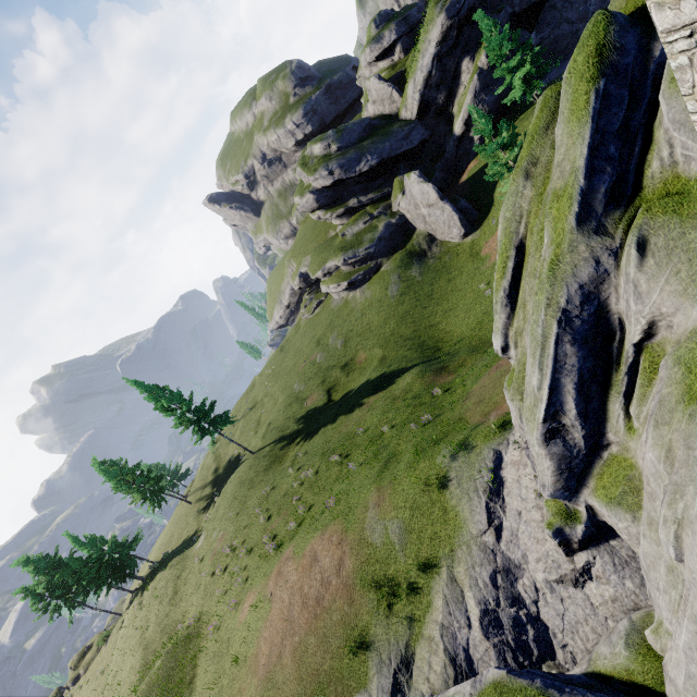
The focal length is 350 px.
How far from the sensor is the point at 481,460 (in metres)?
13.9

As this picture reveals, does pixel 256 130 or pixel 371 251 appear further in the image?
pixel 256 130

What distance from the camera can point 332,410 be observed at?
35.0 m

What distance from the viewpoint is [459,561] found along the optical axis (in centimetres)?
1328

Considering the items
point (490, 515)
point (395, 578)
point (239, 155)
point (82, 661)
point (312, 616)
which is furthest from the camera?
point (239, 155)

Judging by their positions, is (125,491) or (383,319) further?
(125,491)

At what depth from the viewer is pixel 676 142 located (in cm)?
636

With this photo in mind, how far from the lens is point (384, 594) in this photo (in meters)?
14.9

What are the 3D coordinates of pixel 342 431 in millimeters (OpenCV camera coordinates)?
(-525, 7303, 30547)

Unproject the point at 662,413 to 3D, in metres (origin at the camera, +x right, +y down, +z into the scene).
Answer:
(5.94, 1.23, 6.59)

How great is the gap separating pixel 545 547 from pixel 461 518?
3250 mm

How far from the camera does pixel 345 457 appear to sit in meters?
25.6

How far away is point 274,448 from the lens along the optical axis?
37500 mm

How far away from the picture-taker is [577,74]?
720 cm

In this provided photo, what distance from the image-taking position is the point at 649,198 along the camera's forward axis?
22.5ft

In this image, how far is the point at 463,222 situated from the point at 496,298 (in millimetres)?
30510

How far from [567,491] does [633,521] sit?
141 centimetres

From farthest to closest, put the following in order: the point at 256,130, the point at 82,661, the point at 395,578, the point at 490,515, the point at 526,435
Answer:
the point at 256,130
the point at 82,661
the point at 395,578
the point at 490,515
the point at 526,435

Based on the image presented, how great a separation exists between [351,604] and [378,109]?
50.7 metres

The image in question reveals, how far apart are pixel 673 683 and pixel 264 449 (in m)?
35.9

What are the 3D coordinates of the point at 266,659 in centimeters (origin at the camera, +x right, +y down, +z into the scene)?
(-408, 1545, 1731)

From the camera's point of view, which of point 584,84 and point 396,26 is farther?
point 396,26

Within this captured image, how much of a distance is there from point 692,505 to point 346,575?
572 inches
